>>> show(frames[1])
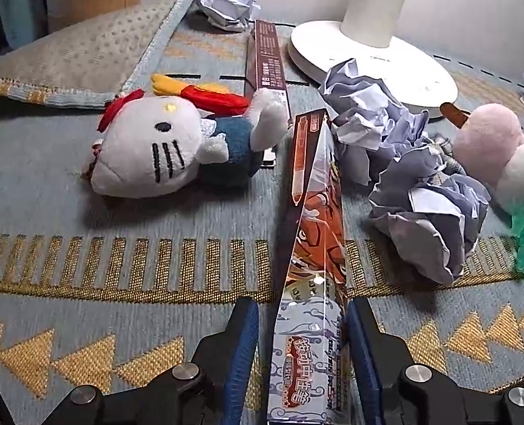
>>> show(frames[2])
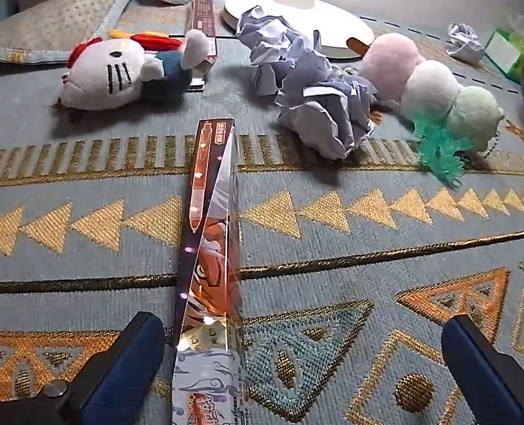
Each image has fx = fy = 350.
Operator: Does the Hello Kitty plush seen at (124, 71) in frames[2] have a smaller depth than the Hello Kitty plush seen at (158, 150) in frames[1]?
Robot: No.
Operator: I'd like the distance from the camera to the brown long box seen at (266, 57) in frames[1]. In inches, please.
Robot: 9 in.
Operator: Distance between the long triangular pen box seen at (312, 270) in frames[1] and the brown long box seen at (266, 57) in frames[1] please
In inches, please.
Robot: 7 in.
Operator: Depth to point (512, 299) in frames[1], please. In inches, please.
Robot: 6 in.
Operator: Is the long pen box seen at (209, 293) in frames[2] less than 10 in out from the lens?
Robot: Yes.
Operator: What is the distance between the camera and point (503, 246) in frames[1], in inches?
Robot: 7 in.
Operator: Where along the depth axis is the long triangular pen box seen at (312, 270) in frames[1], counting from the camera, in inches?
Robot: 5 in.
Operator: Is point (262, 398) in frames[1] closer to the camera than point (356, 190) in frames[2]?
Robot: Yes.
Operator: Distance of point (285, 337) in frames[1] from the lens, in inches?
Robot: 4 in.
